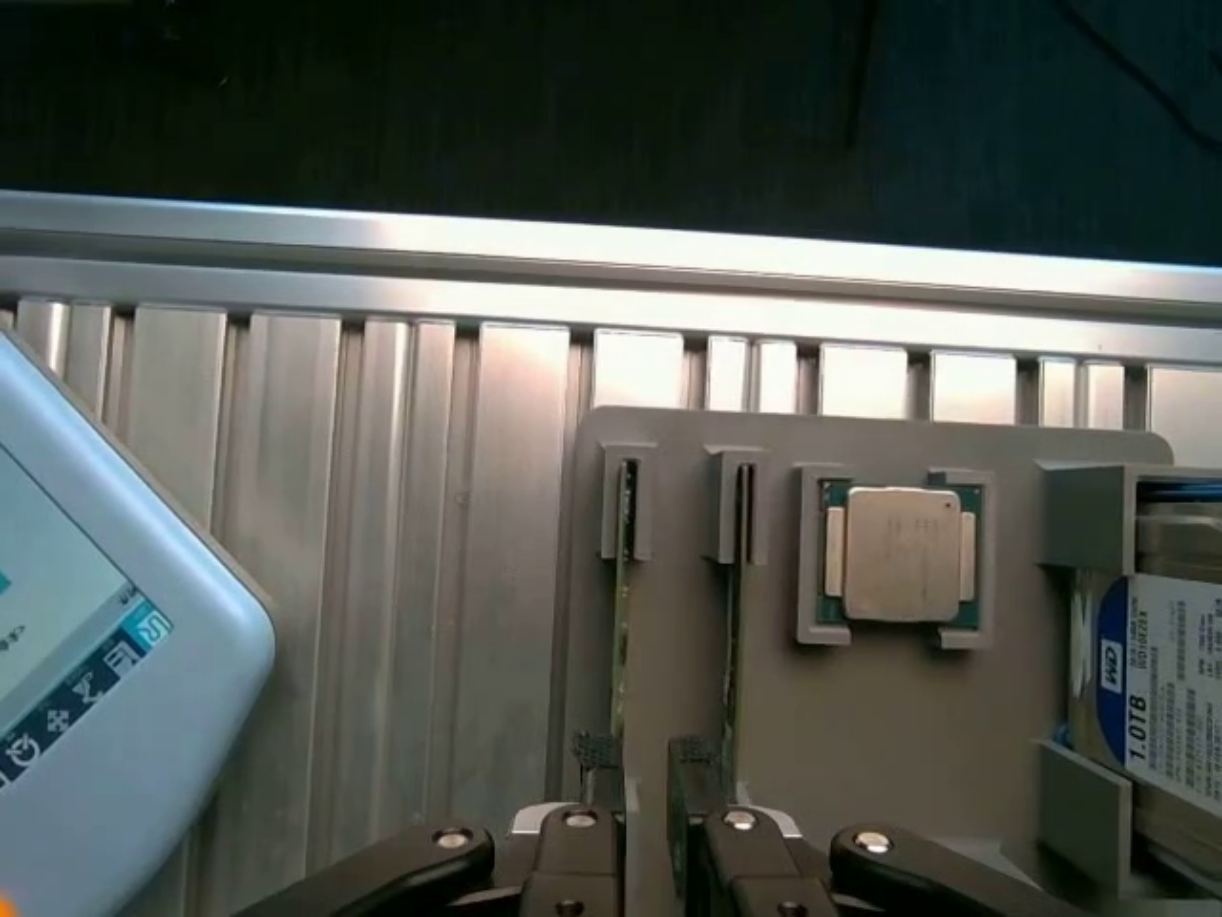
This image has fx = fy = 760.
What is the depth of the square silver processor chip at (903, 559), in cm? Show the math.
True size ≈ 4.3 cm
Edge pixels: (903, 488), (903, 621)
Apparent size = 621 − 488 = 133 px
Depth = focal length × true size ÷ apparent size = 760 × 4.3 ÷ 133 = 24.6 cm
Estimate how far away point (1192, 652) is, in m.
0.20
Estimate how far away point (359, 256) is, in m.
0.26
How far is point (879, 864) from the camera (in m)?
0.10
